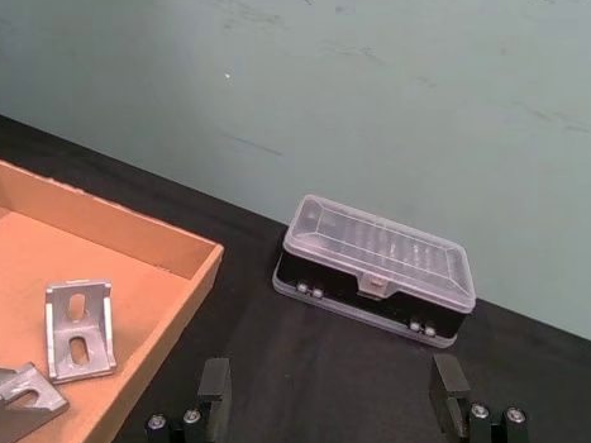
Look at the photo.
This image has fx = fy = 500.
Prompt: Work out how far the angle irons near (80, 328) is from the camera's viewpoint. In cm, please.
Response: 30.8

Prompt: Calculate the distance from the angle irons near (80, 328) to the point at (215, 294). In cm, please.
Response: 10.3

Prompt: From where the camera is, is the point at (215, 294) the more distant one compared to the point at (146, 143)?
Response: no

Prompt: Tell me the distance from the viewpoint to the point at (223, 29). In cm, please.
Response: 69.0

